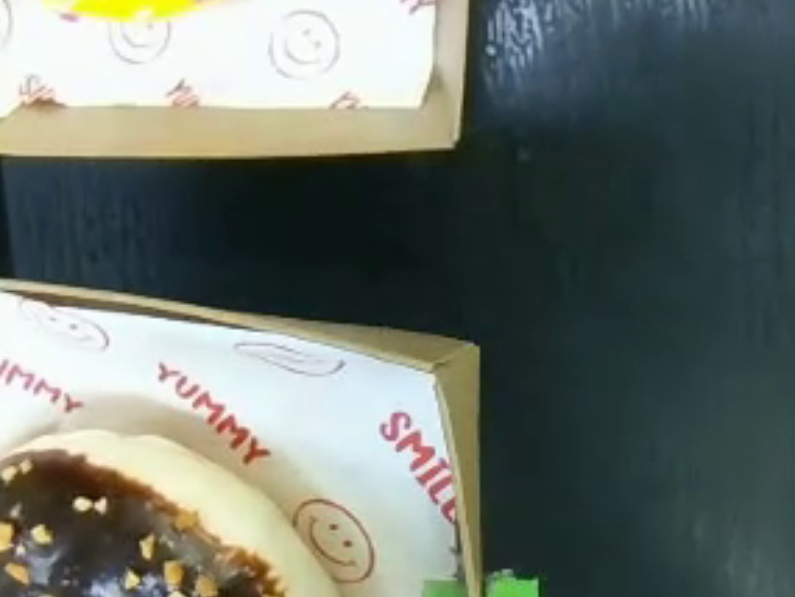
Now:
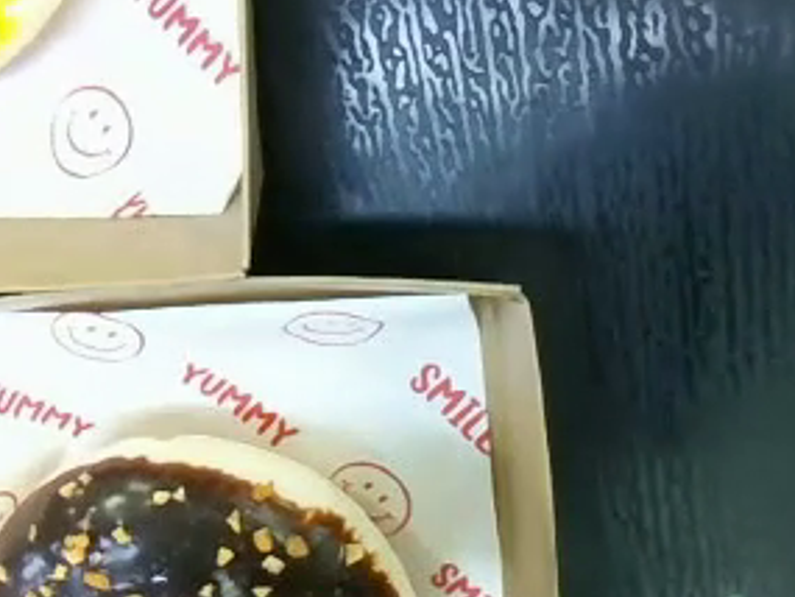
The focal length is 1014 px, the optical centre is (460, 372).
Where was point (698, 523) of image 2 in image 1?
[751, 353]
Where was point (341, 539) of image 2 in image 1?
moved
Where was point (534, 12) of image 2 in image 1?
out of view
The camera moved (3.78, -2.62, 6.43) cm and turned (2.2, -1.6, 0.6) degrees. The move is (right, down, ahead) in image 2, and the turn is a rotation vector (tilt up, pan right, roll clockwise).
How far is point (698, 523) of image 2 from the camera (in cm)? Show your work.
In image 1: (751, 353)
Lens distortion: too large to triangulate
Depth: about 20.0 cm
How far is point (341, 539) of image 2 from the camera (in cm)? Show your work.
In image 1: it moved, so can't triangulate
Depth: about 17.8 cm
